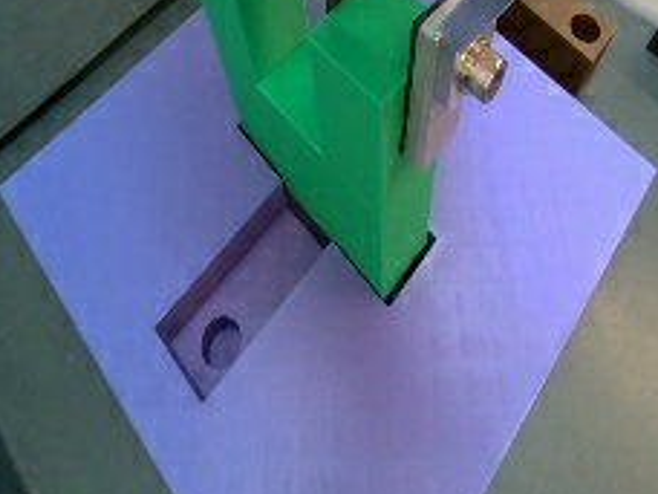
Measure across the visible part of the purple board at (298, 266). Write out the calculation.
True span ≈ 24.1 cm
Edge pixels: (61, 136), (534, 396)
Span in pixels = √((534 − 61)² + (396 − 136)²) = 540 px
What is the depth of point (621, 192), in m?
0.217
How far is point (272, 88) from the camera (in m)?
0.186
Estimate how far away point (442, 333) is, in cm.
19.2
